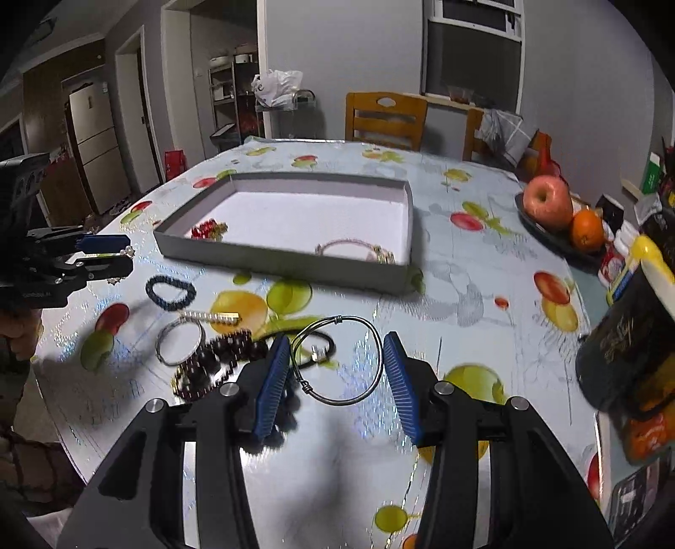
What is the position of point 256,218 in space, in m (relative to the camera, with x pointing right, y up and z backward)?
(-0.106, 0.080, -0.336)

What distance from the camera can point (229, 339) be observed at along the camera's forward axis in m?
0.18

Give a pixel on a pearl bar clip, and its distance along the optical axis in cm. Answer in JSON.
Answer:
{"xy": [211, 317], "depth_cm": 20.8}

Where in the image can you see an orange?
(587, 230)

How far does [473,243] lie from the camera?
29.5 centimetres

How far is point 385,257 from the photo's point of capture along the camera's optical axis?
0.856 feet

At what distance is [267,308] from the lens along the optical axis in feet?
0.72

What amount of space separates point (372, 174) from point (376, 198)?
5.08 inches

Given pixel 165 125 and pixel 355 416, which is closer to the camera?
pixel 355 416

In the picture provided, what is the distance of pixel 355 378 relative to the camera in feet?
0.56

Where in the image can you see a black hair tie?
(319, 344)

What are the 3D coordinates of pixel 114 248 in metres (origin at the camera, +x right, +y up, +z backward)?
(-0.213, 0.028, -0.184)

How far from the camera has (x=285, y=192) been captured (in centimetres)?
39.5

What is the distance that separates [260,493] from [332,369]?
101 mm

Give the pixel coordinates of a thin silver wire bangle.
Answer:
(338, 359)

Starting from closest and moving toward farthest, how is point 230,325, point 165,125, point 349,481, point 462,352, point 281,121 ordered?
point 349,481
point 462,352
point 230,325
point 281,121
point 165,125

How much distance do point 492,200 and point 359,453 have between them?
0.46 metres

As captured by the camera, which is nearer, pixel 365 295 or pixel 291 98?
pixel 365 295

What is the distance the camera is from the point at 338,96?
46.42 inches

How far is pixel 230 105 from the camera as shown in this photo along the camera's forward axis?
209.6 cm

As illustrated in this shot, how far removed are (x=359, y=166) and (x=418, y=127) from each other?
0.77 m
